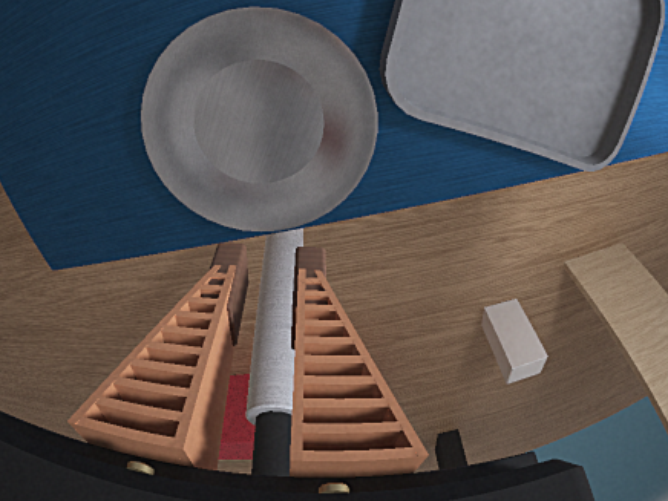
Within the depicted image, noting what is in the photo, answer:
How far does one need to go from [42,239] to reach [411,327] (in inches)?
62.35

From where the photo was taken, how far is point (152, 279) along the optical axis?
1412 mm

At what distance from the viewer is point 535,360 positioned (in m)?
1.38

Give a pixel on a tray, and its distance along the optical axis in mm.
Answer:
(520,20), 222 mm

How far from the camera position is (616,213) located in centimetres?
140.6

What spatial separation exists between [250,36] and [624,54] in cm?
33.5

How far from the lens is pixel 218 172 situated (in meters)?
0.28

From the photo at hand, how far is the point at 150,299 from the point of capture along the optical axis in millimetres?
1484

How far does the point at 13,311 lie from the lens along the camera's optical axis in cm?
153.9

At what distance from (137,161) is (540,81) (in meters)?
0.35

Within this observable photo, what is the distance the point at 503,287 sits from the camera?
5.243ft

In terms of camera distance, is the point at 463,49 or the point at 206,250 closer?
the point at 463,49

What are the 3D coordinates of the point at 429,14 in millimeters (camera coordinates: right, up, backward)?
(72, 165, -220)

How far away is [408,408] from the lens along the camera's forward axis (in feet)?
7.35

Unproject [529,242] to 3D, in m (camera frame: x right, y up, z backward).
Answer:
(0.841, 0.012, -1.447)

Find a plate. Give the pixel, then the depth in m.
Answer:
(259, 118), 0.260 m

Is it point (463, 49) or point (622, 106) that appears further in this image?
point (622, 106)

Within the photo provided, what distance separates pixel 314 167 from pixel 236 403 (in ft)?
5.65
